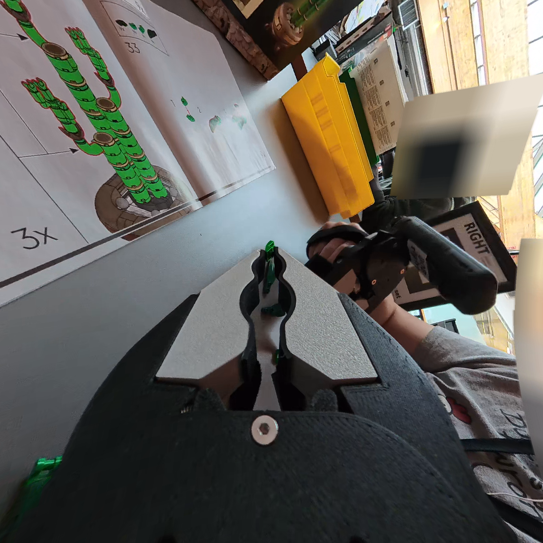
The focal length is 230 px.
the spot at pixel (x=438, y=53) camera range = 4842 mm
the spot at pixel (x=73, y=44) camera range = 134 mm
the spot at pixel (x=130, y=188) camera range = 147 mm
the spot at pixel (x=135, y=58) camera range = 171 mm
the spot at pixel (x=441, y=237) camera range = 211 mm
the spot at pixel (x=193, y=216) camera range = 192 mm
